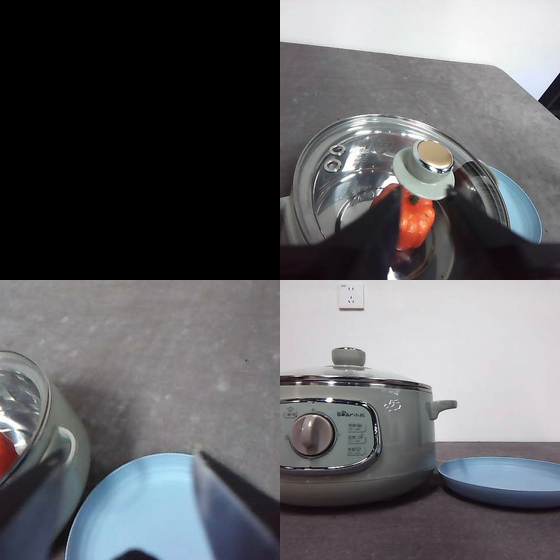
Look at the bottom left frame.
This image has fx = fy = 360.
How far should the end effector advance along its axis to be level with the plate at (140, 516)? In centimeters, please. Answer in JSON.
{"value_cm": 20.5}
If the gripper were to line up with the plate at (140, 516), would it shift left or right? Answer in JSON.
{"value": "right"}
